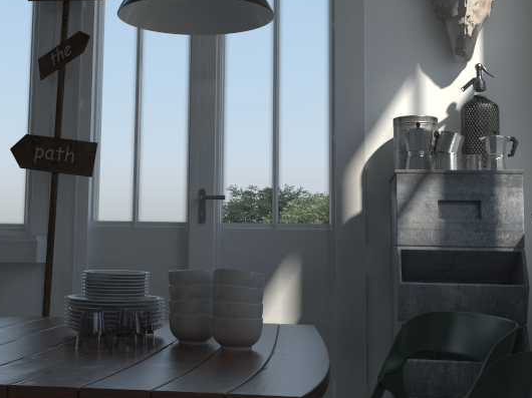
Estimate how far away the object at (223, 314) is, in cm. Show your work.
Edges: (169, 308), (263, 308)
Physical span ≈ 26.1 cm
Span in pixels = 263 − 169 = 94 px
Focal length ≈ 890 px
Depth = focal length × physical span / span in pixels = 890 × 26.1 / 94 = 247.1 cm
